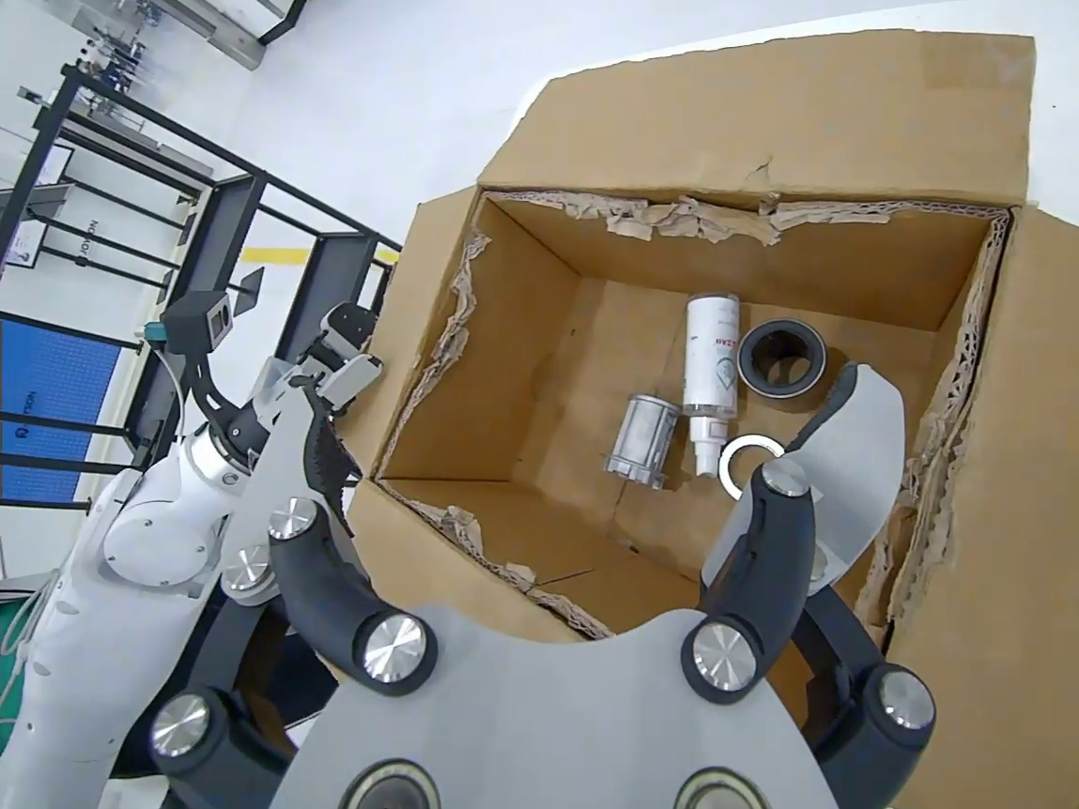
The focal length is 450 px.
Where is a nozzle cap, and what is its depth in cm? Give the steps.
Pixel: (708, 445)
Opposite edges: (709, 416), (709, 476)
Apparent size = 476 - 416 = 60 px
Physical size ≈ 4.4 cm
Depth = focal length × physical size / apparent size = 450 × 4.4 / 60 = 33.0 cm
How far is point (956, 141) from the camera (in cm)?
18.0
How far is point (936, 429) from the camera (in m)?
0.16
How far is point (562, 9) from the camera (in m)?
1.73
